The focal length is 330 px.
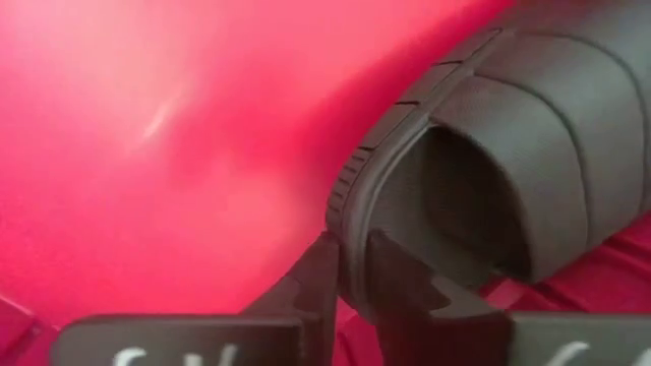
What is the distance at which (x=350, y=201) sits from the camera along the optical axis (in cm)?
9.7

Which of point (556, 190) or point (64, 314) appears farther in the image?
point (64, 314)

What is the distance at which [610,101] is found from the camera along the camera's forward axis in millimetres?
98

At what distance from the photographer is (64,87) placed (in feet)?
0.493

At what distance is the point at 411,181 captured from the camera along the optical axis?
0.131 m

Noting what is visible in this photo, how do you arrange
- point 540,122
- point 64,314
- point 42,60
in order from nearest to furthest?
1. point 540,122
2. point 42,60
3. point 64,314

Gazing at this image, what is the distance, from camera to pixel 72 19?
0.142 meters

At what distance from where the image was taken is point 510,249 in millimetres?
133

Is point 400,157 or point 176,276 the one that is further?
point 176,276

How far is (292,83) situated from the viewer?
172 mm

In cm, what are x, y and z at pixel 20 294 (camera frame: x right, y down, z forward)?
(-15.5, 5.6, 16.7)

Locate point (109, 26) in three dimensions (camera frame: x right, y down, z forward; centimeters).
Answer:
(-9.6, -7.0, 14.6)

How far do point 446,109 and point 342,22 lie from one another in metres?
0.095

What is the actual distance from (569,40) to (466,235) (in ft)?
0.252

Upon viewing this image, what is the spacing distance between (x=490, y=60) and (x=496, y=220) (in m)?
0.063

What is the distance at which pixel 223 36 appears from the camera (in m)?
0.158

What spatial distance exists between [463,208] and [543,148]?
0.043 metres
